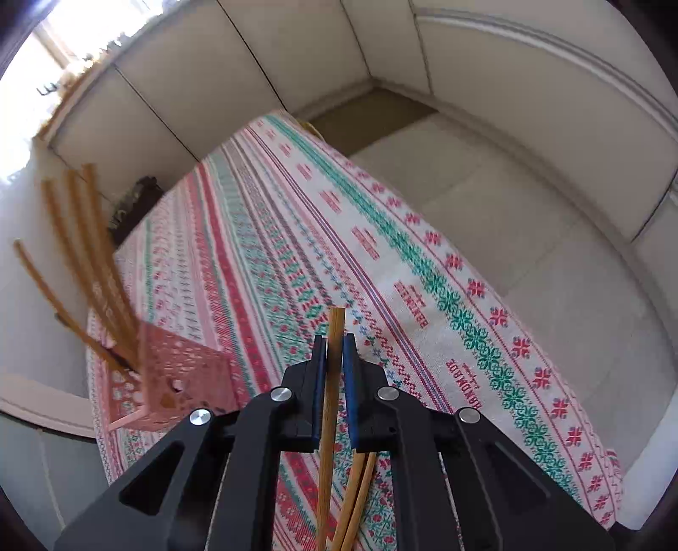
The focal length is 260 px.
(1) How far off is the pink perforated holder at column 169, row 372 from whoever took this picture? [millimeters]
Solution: The depth is 150 millimeters.
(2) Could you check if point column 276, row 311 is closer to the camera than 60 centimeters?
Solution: Yes
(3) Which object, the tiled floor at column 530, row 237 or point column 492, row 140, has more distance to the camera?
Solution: It would be point column 492, row 140.
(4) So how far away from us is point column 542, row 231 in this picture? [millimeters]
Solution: It's about 475 millimeters away.
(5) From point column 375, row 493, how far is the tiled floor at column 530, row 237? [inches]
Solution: It's about 24.0 inches.
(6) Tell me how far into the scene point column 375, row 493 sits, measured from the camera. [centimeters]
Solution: Around 14.2 centimeters.
